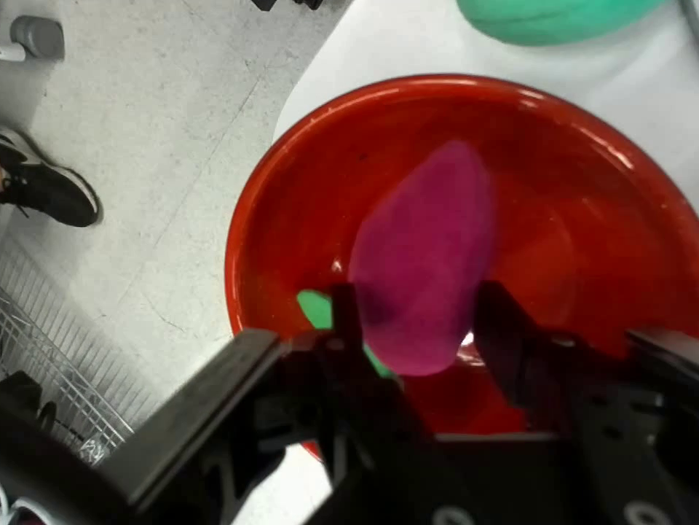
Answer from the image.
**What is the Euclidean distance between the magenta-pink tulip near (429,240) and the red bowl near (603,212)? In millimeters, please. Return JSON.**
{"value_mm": 66}

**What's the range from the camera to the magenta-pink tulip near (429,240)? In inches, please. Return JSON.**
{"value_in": 6.2}

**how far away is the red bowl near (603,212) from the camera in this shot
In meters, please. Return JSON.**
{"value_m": 0.180}

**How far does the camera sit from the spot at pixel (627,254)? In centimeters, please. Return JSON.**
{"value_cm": 17.9}

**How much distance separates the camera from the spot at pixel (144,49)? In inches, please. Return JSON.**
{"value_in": 31.0}

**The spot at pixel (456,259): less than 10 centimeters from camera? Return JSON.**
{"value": false}

